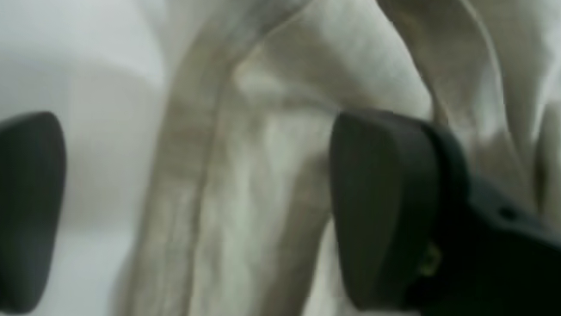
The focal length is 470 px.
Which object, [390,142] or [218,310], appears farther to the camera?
[218,310]

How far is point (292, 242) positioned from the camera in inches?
5.82

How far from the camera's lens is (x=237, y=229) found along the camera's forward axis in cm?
14.0

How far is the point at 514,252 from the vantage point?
0.072 meters

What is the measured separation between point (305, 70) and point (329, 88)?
0.010 metres

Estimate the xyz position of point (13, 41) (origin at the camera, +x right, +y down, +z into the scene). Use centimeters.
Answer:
(-7.2, -3.2, 11.8)

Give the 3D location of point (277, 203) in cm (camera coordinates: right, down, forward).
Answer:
(-0.1, 1.4, 14.7)

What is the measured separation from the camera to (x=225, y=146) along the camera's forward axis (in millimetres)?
141

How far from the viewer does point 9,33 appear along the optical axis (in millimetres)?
118

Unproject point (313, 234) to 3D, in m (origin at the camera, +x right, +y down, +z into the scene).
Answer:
(0.010, 0.024, 0.151)

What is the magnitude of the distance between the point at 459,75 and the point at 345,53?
0.114 feet

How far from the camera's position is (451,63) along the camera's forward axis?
0.506ft

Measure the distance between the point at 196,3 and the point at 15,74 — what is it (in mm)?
59

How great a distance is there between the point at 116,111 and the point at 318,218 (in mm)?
71

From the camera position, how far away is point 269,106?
14.9 cm

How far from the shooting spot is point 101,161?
0.409 feet

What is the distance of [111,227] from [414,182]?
0.082 metres

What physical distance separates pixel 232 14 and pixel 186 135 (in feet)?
0.127

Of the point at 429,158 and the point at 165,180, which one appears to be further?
the point at 165,180

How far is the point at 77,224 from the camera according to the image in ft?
0.390

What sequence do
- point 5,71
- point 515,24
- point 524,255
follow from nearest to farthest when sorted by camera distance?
1. point 524,255
2. point 5,71
3. point 515,24

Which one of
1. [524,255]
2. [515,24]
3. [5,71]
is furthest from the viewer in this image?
[515,24]
